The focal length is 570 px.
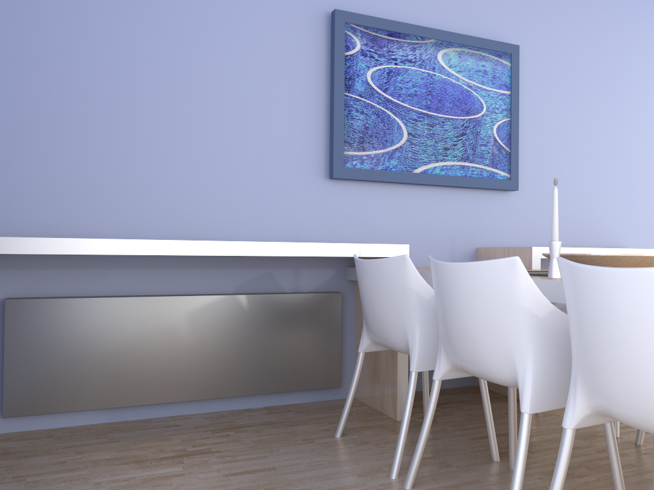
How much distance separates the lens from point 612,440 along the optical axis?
1.67 m

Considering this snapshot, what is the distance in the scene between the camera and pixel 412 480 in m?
1.91

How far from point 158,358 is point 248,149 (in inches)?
43.9

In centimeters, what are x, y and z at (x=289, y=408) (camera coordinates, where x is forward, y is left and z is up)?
(289, 19, -83)

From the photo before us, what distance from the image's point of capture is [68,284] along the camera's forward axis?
8.38 ft

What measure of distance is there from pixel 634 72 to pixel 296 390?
3.25m

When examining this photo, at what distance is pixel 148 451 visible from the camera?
7.36ft

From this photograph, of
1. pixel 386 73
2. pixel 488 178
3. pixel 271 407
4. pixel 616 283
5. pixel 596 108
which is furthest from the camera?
pixel 596 108

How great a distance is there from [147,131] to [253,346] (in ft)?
3.81

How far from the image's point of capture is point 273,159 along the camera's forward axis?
2.94 metres

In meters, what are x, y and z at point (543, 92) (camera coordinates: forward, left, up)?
(3.68, -1.41, 0.99)

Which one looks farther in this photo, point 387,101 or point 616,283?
point 387,101

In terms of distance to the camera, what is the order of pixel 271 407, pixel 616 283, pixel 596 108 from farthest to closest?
pixel 596 108
pixel 271 407
pixel 616 283

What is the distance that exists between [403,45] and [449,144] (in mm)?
616

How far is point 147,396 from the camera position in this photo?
8.56ft

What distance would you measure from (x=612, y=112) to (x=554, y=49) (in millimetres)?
637

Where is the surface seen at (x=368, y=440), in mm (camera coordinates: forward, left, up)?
(2403, -175, -831)

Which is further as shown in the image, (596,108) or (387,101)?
(596,108)

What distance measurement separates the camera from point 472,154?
3.36m

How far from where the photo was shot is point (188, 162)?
277 cm

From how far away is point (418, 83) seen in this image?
10.5 ft

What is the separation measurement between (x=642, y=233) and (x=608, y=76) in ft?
3.71
